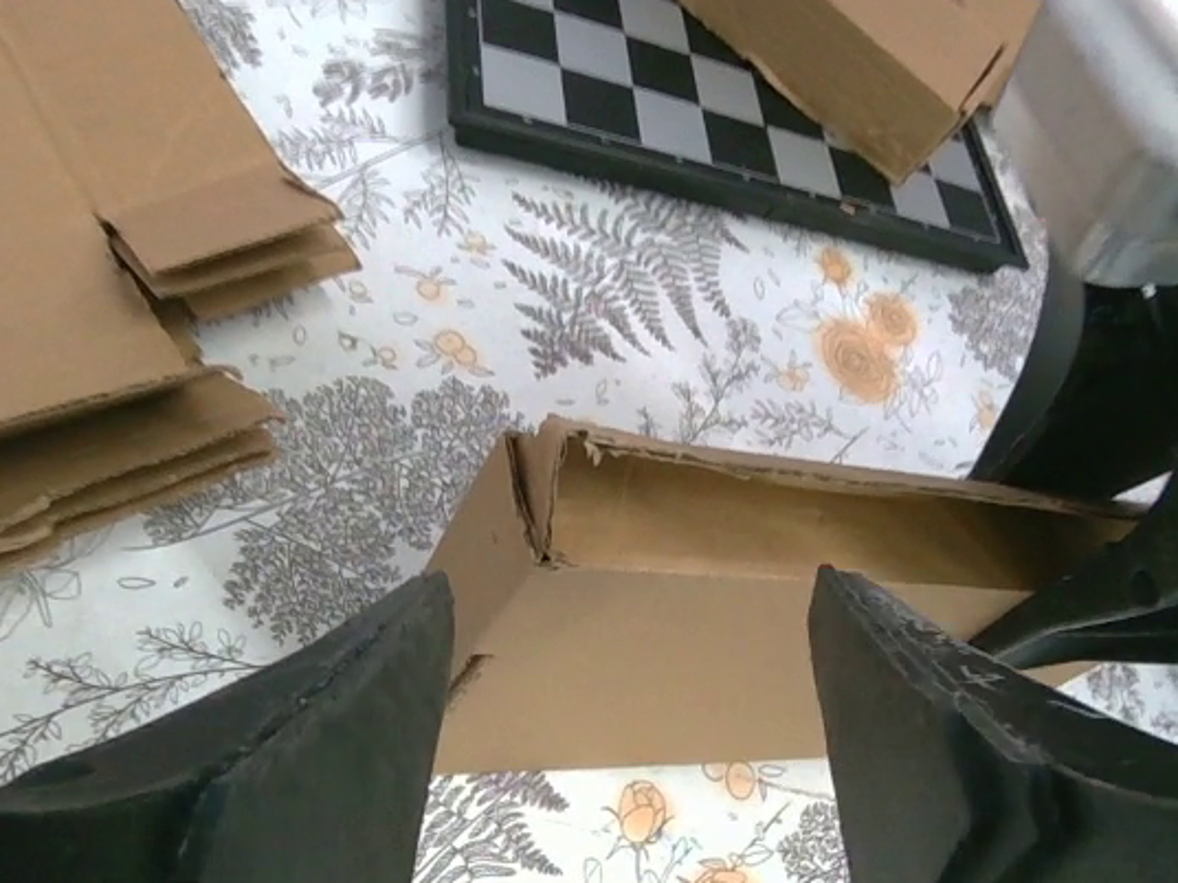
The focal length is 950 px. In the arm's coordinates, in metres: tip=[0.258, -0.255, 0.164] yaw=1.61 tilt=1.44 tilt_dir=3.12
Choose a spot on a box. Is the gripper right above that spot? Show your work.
Box: at (631, 552)
Where the gripper would land: (412, 796)
Gap right in the picture ≈ 0.010 m
Gap up in the picture ≈ 0.019 m
Picture right, in the arm's axes = (cos(yaw), sin(yaw)) = (cos(1.61), sin(1.61)) = (-0.039, 0.999)
Picture up, in the arm's axes = (-sin(yaw), cos(yaw)) = (-0.999, -0.039)
Move = gap right × picture right + gap up × picture up = 0.010 × (-0.039, 0.999) + 0.019 × (-0.999, -0.039) = (-0.019, 0.009) m
Target = tip + move = (0.258, -0.255) + (-0.019, 0.009) = (0.239, -0.246) m
Distance to move = √((-0.019)² + 0.009²) = 0.021 m
Lined up (within 0.02 m)? 0.021 ≥ 0.02, so no
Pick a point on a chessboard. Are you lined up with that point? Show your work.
Chessboard: at (605, 91)
Where the gripper would land: (412, 796)
Gap right in the picture ≈ 0.040 m
Gap up in the picture ≈ 0.300 m
Picture right, in the arm's axes = (cos(yaw), sin(yaw)) = (cos(1.61), sin(1.61)) = (-0.039, 0.999)
Picture up, in the arm's axes = (-sin(yaw), cos(yaw)) = (-0.999, -0.039)
Move = gap right × picture right + gap up × picture up = 0.040 × (-0.039, 0.999) + 0.300 × (-0.999, -0.039) = (-0.301, 0.028) m
Target = tip + move = (0.258, -0.255) + (-0.301, 0.028) = (-0.043, -0.227) m
Distance to move = √((-0.301)² + 0.028²) = 0.302 m
Lined up (within 0.02 m)? 0.302 ≥ 0.02, so no
